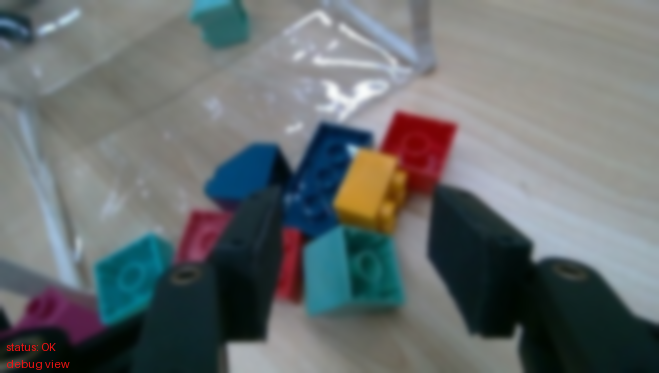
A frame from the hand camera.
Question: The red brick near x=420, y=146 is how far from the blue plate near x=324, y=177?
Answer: About 2.0 in.

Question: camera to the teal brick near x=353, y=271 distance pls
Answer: About 5.5 in.

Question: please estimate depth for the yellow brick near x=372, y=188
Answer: About 5.7 in.

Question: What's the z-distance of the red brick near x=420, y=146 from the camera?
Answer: About 6.6 in.

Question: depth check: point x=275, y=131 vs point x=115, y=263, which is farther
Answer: Point x=275, y=131.

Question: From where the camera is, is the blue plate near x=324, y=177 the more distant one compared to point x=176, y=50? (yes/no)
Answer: No.

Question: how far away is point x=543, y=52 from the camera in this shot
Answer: About 7.9 in.

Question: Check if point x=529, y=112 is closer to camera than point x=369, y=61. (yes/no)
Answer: Yes.

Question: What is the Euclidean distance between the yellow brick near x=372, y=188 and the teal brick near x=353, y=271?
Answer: About 1.4 in.

